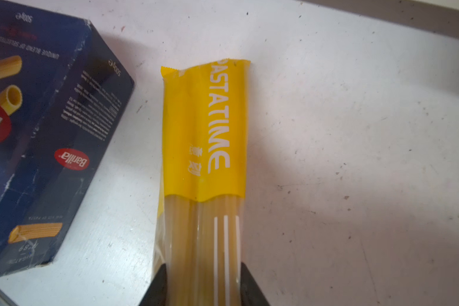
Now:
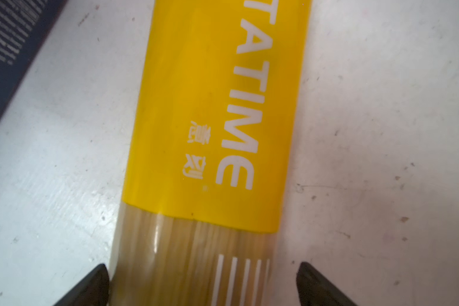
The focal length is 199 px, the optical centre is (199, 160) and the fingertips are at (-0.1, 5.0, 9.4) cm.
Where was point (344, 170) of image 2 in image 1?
[305, 173]
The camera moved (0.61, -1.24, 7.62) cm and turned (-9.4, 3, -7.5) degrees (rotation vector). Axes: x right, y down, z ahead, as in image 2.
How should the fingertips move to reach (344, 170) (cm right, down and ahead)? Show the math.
In image 1: (305, 173)
Lens distortion: small
Without the rotation = (305, 173) rotated by (9.4, -3, 7.5) degrees = (291, 153)
Disparity in x = 291 − 344 = -53 px
Pixels from centre = 291 − 199 = 92 px
Depth = (focal length × move right − pixels from centre × move ahead) / disparity = (199 × 0.61 − 92 × 7.62) / (-53) = (121.39 − 701.04) / (-53) = -579.65 / (-53) = 10.9 cm
Right of the camera = (x − centre x) × depth / focal length = (344 − 199) × 10.9 / 199 = 7.9 cm
Down from the camera = (y − centre y) × depth / focal length = (170 − 160) × 10.9 / 199 = 0.5 cm
Offset = (right, down, depth) − fingertips = (7.9, 0.5, 10.9) − (-0.1, 5.0, 9.4) = (8.0, -4.5, 1.5) cm
Between the fingers? no
